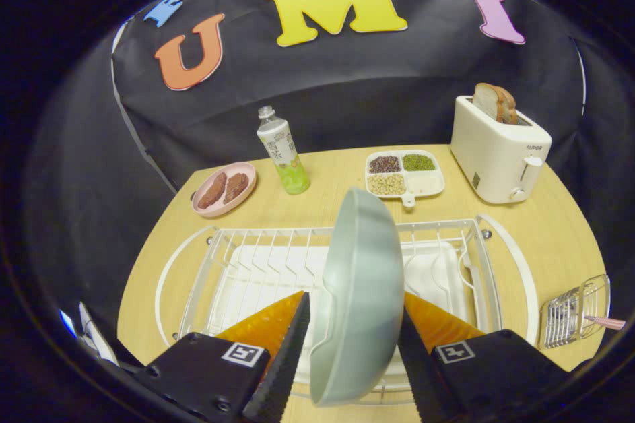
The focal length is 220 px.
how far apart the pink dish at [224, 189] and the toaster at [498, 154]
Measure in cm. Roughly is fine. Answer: roughly 64 centimeters
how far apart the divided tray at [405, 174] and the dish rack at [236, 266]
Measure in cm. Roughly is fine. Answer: roughly 41 centimeters
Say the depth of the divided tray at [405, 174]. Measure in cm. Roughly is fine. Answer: roughly 47 centimeters
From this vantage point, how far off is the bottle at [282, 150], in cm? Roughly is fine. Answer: roughly 39 centimeters
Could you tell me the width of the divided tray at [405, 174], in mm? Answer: roughly 179 millimeters
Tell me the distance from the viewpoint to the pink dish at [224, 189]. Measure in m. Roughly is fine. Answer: roughly 0.53 meters
